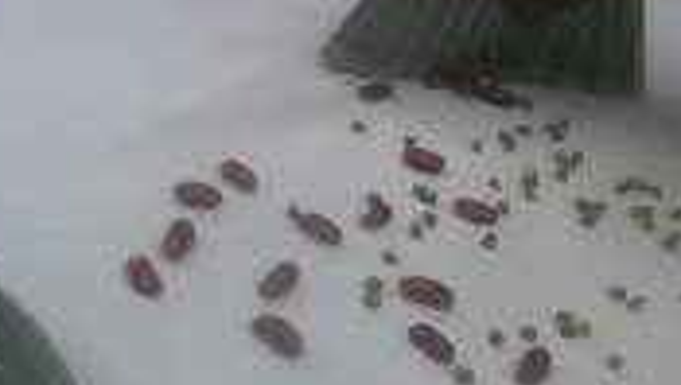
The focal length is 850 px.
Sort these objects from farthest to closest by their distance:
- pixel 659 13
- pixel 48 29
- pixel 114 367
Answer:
pixel 659 13, pixel 48 29, pixel 114 367

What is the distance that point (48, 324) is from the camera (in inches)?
9.07

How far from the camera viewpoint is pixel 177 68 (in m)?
0.350

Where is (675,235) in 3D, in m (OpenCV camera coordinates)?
(0.116, 0.015, 0.305)

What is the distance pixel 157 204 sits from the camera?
0.916 feet

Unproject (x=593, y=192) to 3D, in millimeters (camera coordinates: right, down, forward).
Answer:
(93, 0, 323)

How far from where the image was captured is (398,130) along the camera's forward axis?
336mm

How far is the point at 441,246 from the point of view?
0.283 m

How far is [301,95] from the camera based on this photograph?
347 mm

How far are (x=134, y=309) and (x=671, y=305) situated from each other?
168 mm

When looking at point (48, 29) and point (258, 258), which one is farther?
point (48, 29)

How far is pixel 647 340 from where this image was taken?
0.263 metres

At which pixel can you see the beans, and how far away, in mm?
(418, 293), 259 mm

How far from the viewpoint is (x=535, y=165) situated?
0.331 m

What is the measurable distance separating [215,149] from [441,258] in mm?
92

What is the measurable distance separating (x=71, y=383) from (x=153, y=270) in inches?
2.93

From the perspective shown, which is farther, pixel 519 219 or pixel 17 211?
pixel 519 219

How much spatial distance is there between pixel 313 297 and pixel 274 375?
0.109 ft
